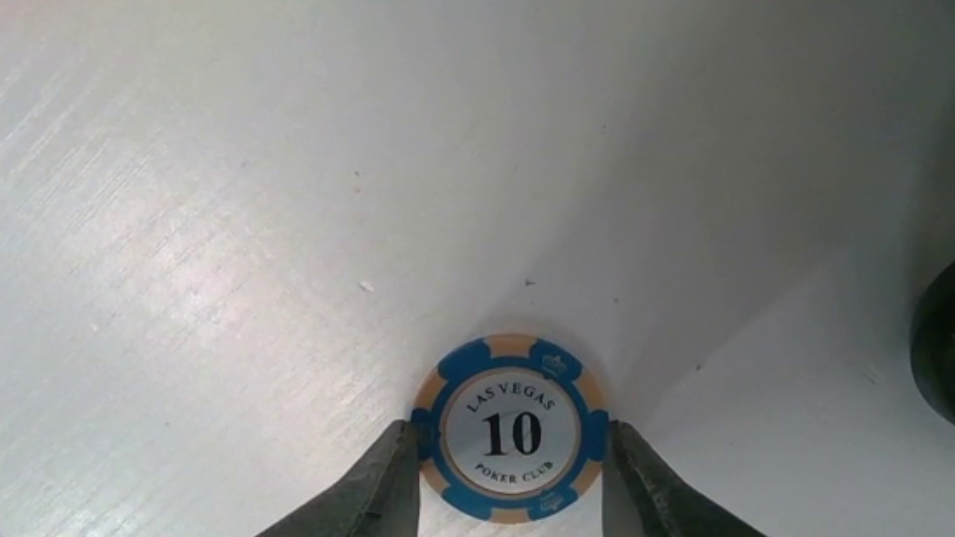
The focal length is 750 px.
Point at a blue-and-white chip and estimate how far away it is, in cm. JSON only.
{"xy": [508, 420], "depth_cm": 14.8}
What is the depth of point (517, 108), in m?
0.135
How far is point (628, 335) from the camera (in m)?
0.147
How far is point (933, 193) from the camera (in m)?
0.139
